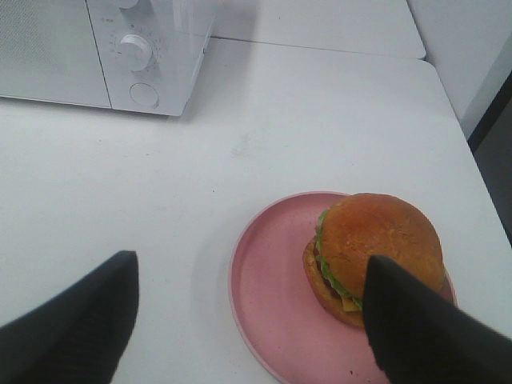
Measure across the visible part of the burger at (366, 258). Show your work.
True size ~ 11.7 cm
Edges: (307, 276), (438, 237)
Size in pixels = sqrt((438 - 307)**2 + (276 - 237)**2) = 137 px
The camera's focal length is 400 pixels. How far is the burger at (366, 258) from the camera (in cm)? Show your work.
Distance = focal length * true size / size in pixels = 400 * 11.7 / 137 = 34.2 cm
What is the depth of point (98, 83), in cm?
50.0
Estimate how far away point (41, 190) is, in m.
0.451
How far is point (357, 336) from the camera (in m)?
0.351
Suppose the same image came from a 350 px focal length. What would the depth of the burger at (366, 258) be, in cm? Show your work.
Distance = focal length * true size / size in pixels = 350 * 11.7 / 137 = 29.9 cm
